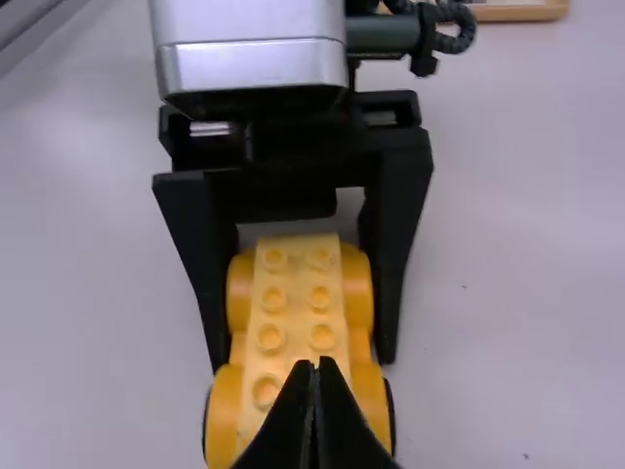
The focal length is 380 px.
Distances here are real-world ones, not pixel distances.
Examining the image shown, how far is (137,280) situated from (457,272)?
0.158 m

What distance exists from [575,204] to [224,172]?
19.5 centimetres

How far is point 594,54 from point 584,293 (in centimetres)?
27.2

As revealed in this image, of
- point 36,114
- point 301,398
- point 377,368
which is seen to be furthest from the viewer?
point 36,114

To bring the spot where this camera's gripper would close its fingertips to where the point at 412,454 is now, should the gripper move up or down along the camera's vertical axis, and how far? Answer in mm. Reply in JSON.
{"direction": "down", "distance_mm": 42}

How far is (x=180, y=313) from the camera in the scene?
177mm

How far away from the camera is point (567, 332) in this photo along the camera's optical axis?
16.5 centimetres

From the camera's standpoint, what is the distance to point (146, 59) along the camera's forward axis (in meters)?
0.352

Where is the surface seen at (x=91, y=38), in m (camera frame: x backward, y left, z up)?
(-0.387, 0.227, 0.205)

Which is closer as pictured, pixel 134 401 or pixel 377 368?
pixel 377 368

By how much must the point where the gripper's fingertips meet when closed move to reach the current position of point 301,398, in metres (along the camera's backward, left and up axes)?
(0.023, 0.003, 0.005)

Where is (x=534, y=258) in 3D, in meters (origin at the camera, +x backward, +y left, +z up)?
(-0.191, -0.111, -0.010)

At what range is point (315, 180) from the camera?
0.161 meters

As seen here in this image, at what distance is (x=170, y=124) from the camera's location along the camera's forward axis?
0.465 feet

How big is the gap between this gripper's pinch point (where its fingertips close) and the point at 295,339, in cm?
3.0

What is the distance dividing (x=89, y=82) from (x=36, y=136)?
7.9cm

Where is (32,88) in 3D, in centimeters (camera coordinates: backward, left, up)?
(-32.2, 23.9, 12.8)

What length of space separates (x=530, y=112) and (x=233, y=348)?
0.876 feet

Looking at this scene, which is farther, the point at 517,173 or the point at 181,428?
the point at 517,173

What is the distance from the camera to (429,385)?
0.152 meters

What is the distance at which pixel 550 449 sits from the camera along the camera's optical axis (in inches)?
5.35

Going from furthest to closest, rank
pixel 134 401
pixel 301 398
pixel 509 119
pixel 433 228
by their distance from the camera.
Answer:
1. pixel 509 119
2. pixel 433 228
3. pixel 134 401
4. pixel 301 398

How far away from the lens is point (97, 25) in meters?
0.409

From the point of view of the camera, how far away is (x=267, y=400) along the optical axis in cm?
11.4

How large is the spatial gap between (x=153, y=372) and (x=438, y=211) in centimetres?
16.4

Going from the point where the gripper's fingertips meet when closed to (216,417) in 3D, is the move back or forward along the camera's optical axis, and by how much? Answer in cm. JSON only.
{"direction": "forward", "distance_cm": 2.0}
